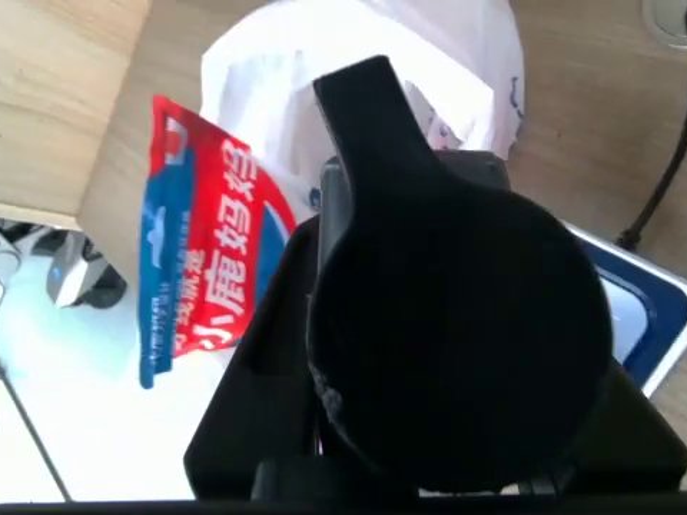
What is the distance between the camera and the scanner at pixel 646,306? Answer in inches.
approximately 7.4 in
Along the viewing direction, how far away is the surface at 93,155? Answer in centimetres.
approximately 61.4 cm
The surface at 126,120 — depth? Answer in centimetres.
approximately 57.1 cm
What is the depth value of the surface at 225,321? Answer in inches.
approximately 11.9 in
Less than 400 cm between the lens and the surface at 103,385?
yes
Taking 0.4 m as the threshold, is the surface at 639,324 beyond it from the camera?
no
